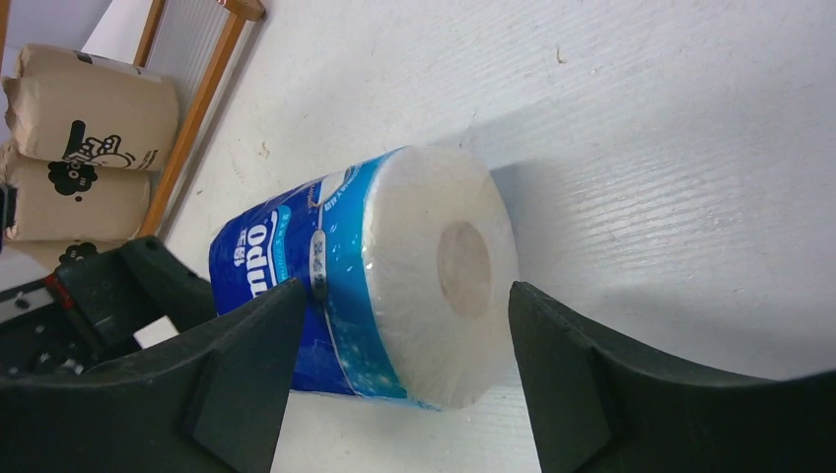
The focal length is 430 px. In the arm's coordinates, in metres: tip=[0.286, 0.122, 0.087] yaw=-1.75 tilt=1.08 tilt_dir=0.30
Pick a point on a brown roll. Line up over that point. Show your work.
Brown roll: at (94, 112)
Where the gripper would land: (406, 288)
Error right in the picture ≈ -0.357 m
Error up in the picture ≈ 0.132 m
Picture right, in the arm's axes = (cos(yaw), sin(yaw)) = (cos(-1.75), sin(-1.75)) = (-0.178, -0.984)
Picture up, in the arm's axes = (-sin(yaw), cos(yaw)) = (0.984, -0.178)
Move = error right * picture right + error up * picture up = -0.357 * (-0.178, -0.984) + 0.132 * (0.984, -0.178) = (0.193, 0.328) m
Goal = tip + move = (0.286, 0.122) + (0.193, 0.328) = (0.479, 0.450) m
Distance to move = sqrt(0.193^2 + 0.328^2) = 0.381 m
Lined up before the move (within 0.02 m)? 0.381 >= 0.02, so no
